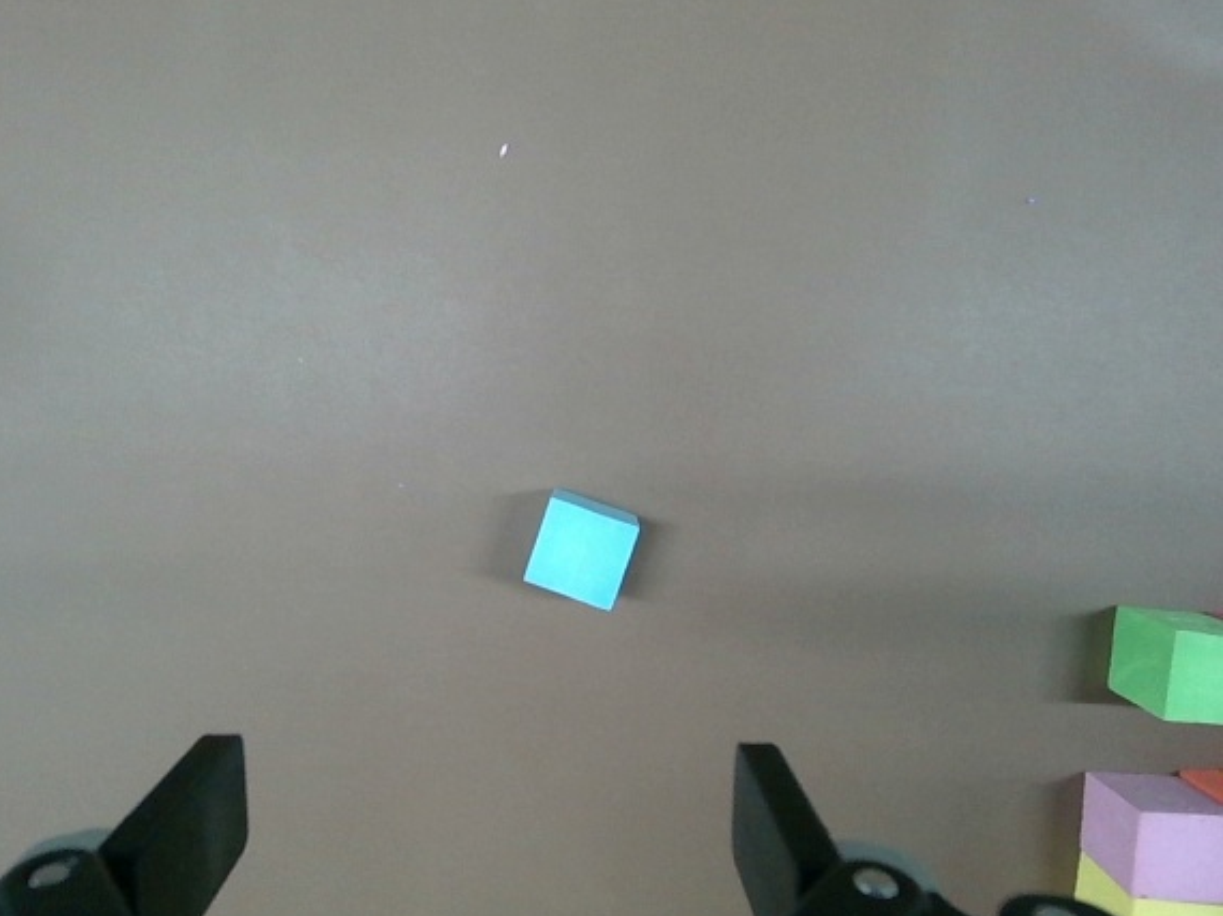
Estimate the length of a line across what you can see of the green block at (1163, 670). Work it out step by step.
Actual span: about 7.2 cm
Edges: (1163, 610), (1163, 719)
Apparent span = 719 - 610 = 109 px
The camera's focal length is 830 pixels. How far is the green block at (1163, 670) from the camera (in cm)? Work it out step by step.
Distance = focal length * actual span / apparent span = 830 * 7.2 / 109 = 54.8 cm
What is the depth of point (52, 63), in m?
0.592
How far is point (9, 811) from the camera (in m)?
0.649
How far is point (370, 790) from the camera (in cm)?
62.9
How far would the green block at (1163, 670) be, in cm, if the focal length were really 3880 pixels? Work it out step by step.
Distance = focal length * actual span / apparent span = 3880 * 7.2 / 109 = 256.3 cm
